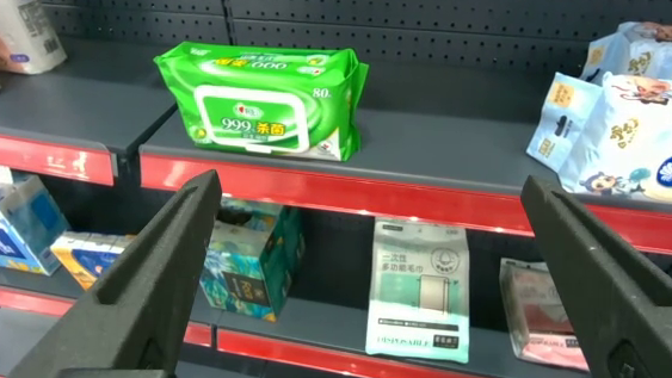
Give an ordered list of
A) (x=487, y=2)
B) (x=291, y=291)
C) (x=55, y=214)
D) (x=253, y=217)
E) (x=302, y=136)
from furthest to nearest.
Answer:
(x=55, y=214) > (x=291, y=291) > (x=253, y=217) > (x=487, y=2) > (x=302, y=136)

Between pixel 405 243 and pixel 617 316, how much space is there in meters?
0.66

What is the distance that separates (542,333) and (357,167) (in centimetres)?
48.9

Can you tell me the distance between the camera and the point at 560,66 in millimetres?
586

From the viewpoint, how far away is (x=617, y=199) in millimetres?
372

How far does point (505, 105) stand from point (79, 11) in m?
0.73

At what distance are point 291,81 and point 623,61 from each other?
37.4 cm

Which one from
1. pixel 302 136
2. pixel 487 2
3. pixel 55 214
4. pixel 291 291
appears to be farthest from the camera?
pixel 55 214

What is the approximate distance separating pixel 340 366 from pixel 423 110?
0.46 metres

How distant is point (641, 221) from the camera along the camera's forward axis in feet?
1.20

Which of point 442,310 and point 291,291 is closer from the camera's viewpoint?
point 442,310

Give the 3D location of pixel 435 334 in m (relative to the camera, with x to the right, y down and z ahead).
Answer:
(0.168, 0.247, 0.653)

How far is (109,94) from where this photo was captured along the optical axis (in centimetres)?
56.8

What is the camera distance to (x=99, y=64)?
0.64 metres

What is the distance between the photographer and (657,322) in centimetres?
7.4

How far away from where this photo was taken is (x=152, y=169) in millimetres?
468

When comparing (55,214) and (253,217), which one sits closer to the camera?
(253,217)

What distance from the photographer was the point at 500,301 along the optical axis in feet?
2.49

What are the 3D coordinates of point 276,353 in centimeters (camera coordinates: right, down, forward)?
(-10.9, 29.9, 70.3)

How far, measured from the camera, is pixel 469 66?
2.017 feet

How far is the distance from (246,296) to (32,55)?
502 mm

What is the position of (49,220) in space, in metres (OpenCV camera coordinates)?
(-0.638, 0.070, 0.879)

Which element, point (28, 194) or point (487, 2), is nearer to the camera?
point (487, 2)
